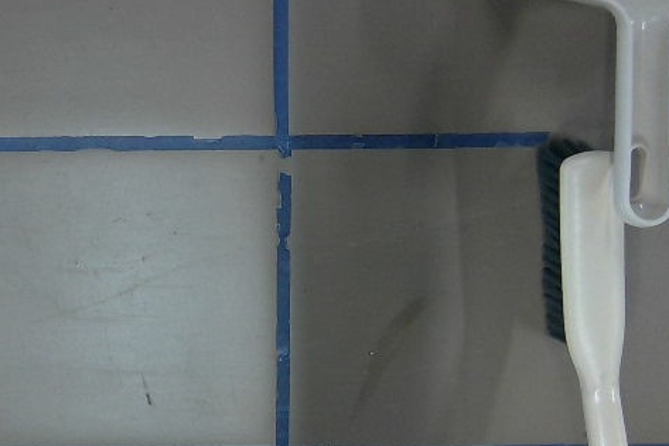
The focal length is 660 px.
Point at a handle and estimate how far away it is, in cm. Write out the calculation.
Pixel: (644, 138)
Edge pixels: (642, 226), (648, 12)
Size in the image = √((648 − 642)² + (226 − 12)²) = 214 px
Actual size ≈ 12.4 cm
Distance = focal length × actual size / size in the image = 660 × 12.4 / 214 = 38.2 cm
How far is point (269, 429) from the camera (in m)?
0.51
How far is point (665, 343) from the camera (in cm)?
48.9
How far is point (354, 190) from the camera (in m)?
0.47
